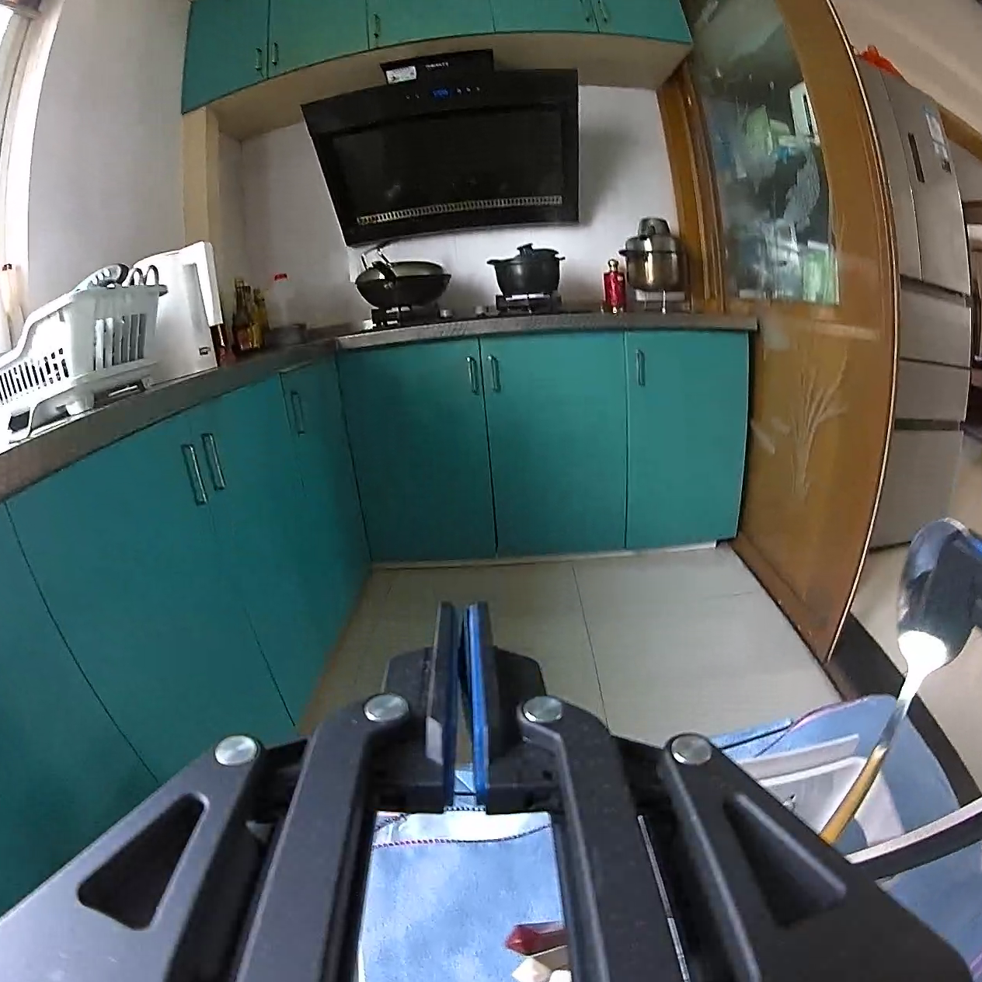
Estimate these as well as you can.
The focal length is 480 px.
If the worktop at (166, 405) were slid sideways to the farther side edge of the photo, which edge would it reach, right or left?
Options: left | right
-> right
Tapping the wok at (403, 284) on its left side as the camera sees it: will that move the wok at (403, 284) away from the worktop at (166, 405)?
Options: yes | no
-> yes
